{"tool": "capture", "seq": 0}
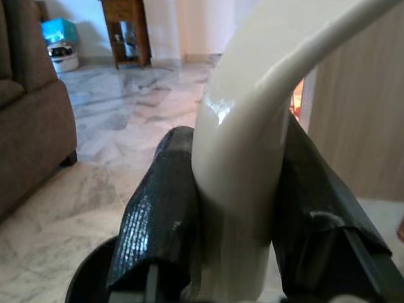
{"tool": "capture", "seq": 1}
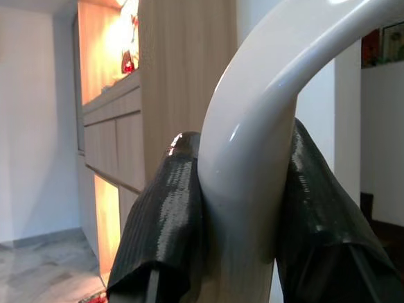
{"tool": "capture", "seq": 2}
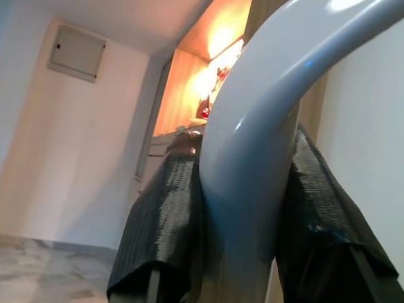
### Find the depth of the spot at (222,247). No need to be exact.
0.07 m

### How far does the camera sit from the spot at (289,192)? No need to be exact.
0.06 m

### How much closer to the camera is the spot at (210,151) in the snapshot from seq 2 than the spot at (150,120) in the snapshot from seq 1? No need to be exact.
0.89 m

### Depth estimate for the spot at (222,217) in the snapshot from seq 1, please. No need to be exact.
0.07 m

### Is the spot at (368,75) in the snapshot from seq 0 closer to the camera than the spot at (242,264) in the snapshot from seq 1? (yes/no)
no

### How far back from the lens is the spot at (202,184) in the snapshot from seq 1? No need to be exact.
0.07 m

